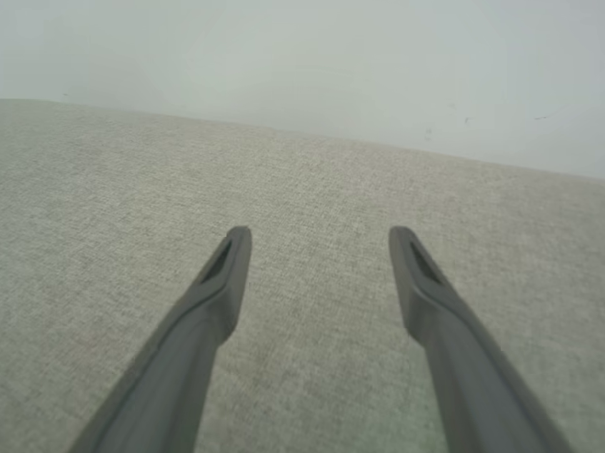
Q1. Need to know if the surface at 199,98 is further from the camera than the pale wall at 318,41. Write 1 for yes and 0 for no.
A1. 1

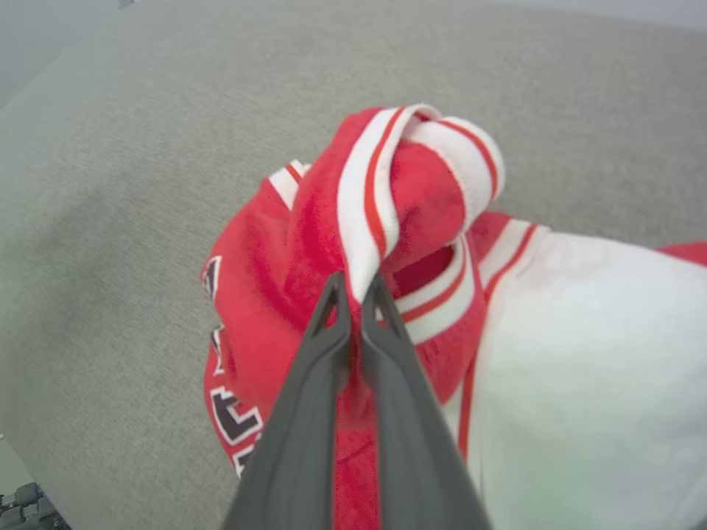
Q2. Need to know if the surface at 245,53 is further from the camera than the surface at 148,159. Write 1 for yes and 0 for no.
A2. 1

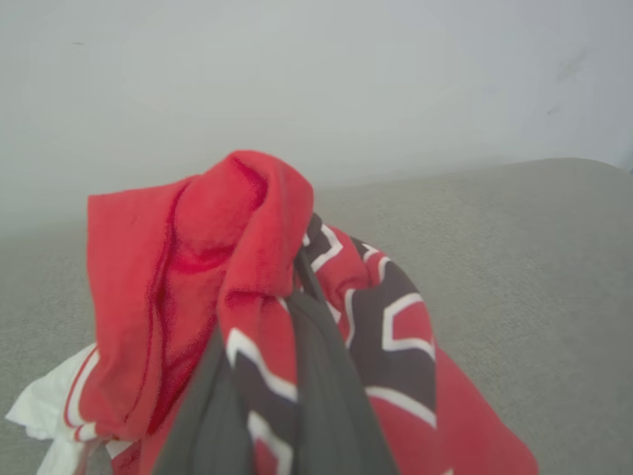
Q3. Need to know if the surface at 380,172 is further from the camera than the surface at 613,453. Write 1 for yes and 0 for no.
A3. 1

